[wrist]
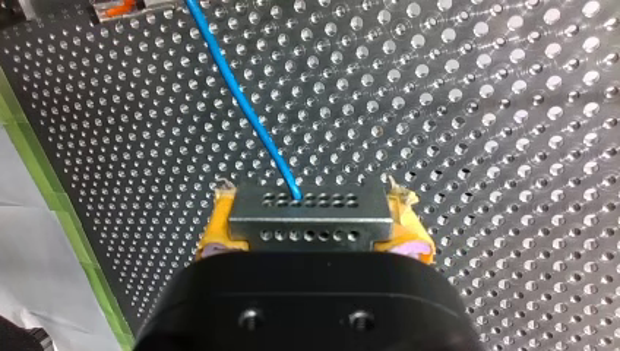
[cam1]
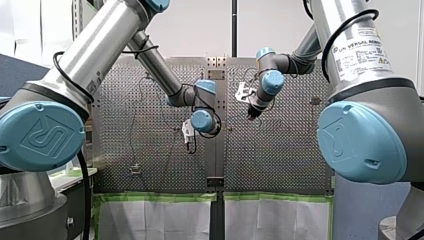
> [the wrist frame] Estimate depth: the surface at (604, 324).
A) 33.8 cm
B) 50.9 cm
A)
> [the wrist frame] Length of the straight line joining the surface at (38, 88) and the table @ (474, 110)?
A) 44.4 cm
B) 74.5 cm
A)
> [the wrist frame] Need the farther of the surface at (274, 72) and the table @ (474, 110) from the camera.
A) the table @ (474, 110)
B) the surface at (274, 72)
B)
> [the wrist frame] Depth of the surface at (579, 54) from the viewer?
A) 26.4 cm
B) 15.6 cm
A)
